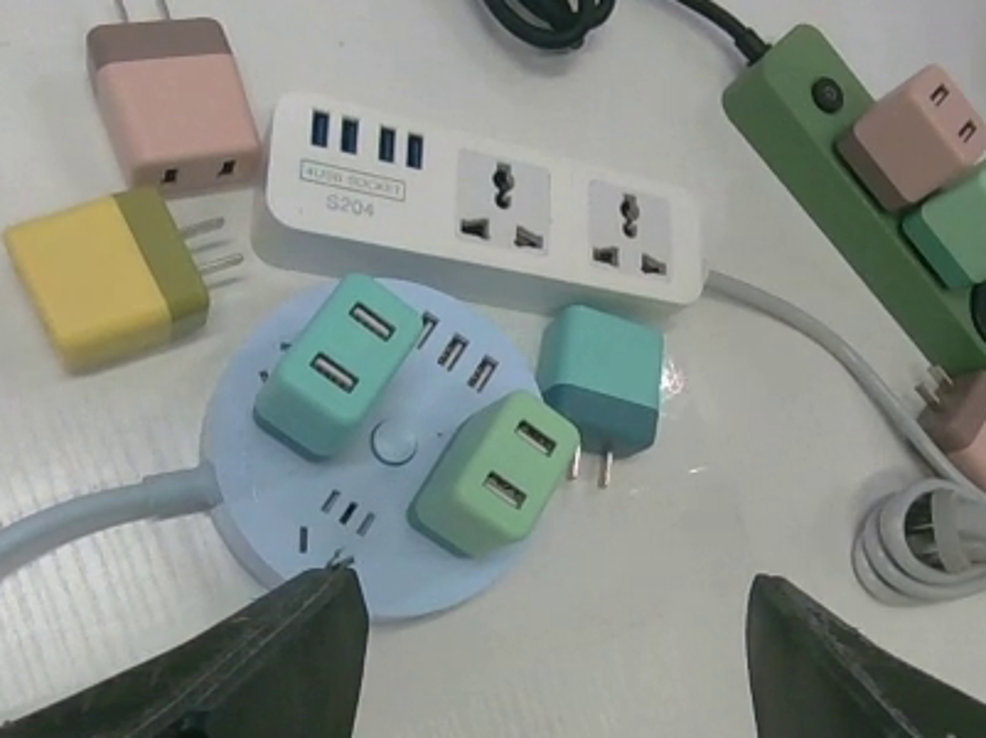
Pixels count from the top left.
If the teal plug located at (x=343, y=360) were nudged slightly to the right from the camera's view, would the teal plug located at (x=343, y=360) and the green power strip located at (x=797, y=102) end up closer together or further apart?
1. further apart
2. closer together

2.

For which would a laser rangefinder at the camera measure a shorter light flight time: the teal plug located at (x=343, y=360) or the green power strip located at (x=797, y=102)?
1. the teal plug
2. the green power strip

1.

If the yellow plug located at (x=109, y=274) were pushed straight away from the round blue socket hub located at (x=293, y=515), which way would it move from the camera's view, right or left?
1. left
2. right

1.

Keeping the yellow plug located at (x=109, y=274) visible while masking the green power strip located at (x=797, y=102), from which side of the image should a card slide in: left or right?
1. right
2. left

1.

To centre the teal plug located at (x=343, y=360) by extending the frame, which side should I extend, right or left?
1. left
2. right

1.

Of the statements the teal plug located at (x=343, y=360) is nearer or the green power strip located at (x=797, y=102) is nearer, regarding closeness to the lens, which one is an error?
1. the teal plug is nearer
2. the green power strip is nearer

2.

